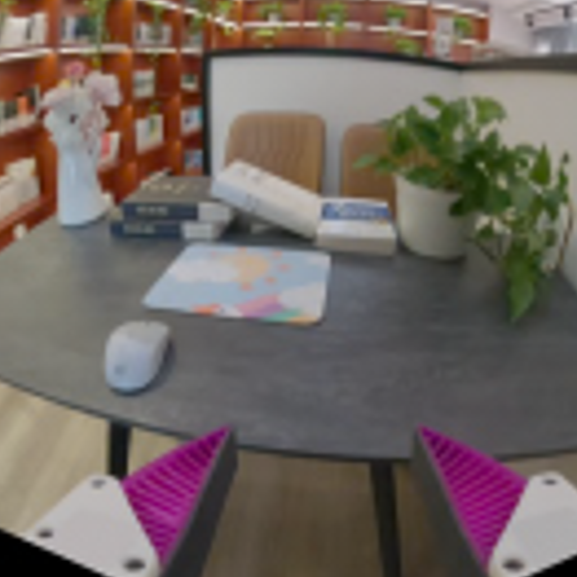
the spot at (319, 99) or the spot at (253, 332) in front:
spot at (253, 332)
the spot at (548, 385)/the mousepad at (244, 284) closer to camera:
spot at (548, 385)
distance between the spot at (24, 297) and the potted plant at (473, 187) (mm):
741
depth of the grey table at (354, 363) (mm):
425
